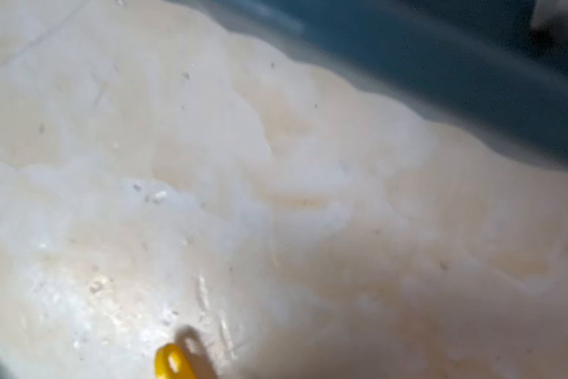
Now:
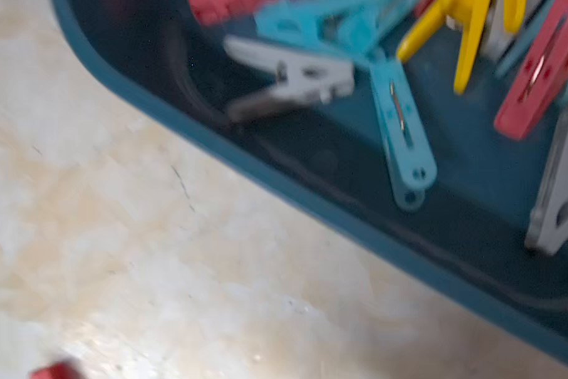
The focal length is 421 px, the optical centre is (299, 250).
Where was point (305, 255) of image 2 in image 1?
[150, 100]
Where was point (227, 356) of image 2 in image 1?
[49, 286]
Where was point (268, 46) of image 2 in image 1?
out of view
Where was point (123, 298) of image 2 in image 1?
out of view
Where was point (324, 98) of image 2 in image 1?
out of view
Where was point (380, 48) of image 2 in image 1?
out of view
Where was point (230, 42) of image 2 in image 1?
out of view
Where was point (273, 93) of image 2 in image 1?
out of view
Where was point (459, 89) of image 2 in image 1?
out of view
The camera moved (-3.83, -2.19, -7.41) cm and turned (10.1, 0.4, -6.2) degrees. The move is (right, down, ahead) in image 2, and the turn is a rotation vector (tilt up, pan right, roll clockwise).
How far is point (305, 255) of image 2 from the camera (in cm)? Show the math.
Match in image 1: (150, 100)
Lens distortion: small, but non-square pixels can throw off triangulation
Depth ~ 18.5 cm
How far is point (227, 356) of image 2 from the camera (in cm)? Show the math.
Match in image 1: (49, 286)
Lens distortion: small, but non-square pixels can throw off triangulation
Depth ~ 18.4 cm
